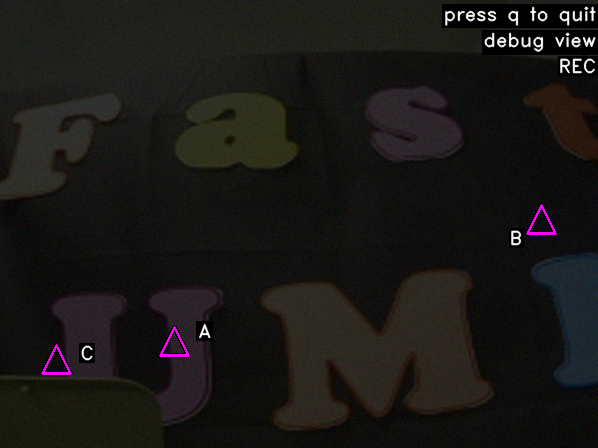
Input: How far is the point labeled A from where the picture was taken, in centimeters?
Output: Looks like 76.2 centimeters.
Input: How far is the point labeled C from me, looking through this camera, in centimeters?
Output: Its depth is about 74.9 centimeters.
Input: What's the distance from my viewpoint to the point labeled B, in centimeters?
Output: Maybe 85.1 centimeters.
